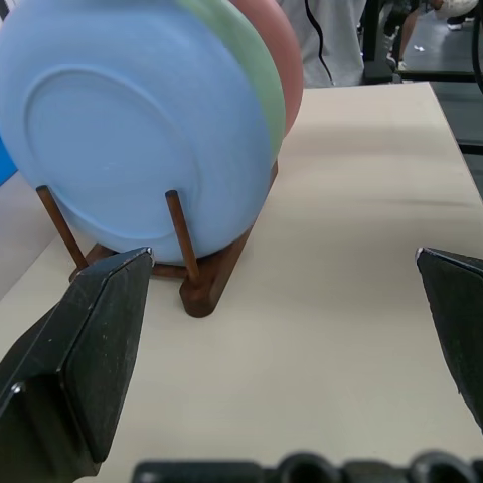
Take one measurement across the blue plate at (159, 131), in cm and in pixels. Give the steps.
Actual size ~ 17.0 cm
Endpoints: (0, 131), (268, 131)
Size in pixels = 268 - 0 = 268 px
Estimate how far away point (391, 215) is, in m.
0.348
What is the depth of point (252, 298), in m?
0.292
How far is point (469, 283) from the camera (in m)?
0.079
